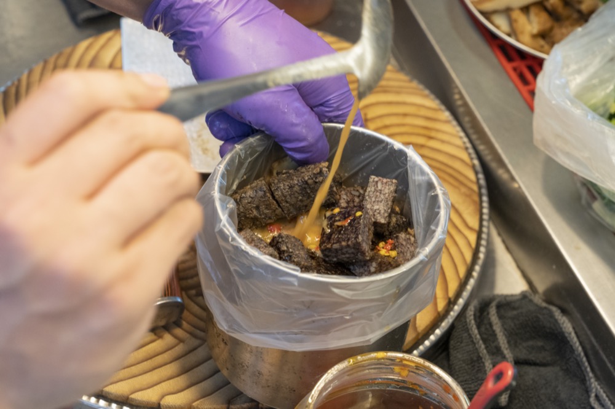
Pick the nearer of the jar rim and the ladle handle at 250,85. the ladle handle
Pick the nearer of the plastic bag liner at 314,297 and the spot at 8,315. the spot at 8,315
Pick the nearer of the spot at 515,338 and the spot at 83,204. the spot at 83,204
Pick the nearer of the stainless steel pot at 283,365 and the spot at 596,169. the stainless steel pot at 283,365
